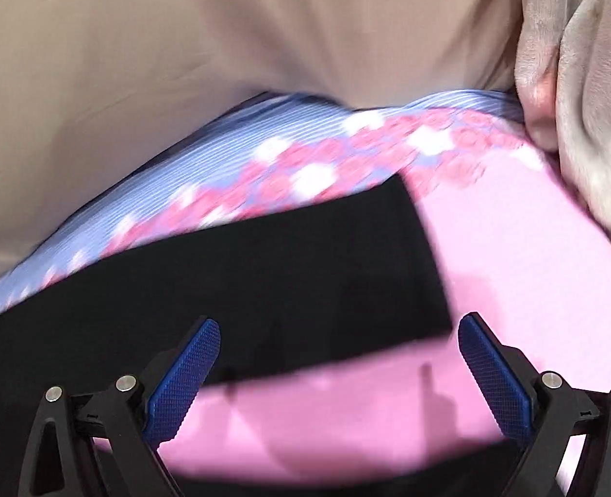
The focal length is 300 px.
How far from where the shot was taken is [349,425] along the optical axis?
0.432 feet

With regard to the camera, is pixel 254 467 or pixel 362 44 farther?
pixel 362 44

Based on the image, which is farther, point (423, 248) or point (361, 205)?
point (361, 205)

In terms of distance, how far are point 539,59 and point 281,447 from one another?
1.020 ft

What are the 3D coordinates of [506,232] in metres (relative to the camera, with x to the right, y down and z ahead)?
(0.127, -0.009, 0.161)

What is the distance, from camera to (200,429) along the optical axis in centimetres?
15.0

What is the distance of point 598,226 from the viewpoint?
137 mm

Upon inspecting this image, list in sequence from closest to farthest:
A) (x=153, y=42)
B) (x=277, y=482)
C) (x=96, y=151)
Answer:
1. (x=277, y=482)
2. (x=153, y=42)
3. (x=96, y=151)

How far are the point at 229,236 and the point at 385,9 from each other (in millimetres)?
220

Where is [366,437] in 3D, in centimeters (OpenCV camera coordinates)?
(2.7, 9.3, 12.5)

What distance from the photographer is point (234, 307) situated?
18.7 cm

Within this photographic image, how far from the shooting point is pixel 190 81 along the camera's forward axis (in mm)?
233

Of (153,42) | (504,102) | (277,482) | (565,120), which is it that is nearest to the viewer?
(277,482)

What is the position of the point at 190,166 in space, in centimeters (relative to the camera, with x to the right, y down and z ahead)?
(-12.8, -8.7, 30.5)

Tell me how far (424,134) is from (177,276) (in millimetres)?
231

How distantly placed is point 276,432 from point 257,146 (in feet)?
0.81

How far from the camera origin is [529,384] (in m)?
0.06

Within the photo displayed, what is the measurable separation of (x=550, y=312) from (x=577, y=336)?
0.02 m

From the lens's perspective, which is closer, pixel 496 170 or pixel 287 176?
pixel 496 170

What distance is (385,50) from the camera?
0.21 metres

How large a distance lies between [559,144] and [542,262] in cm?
10.0

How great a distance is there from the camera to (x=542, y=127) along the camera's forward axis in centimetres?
17.8

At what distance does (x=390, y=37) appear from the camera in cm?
20.1
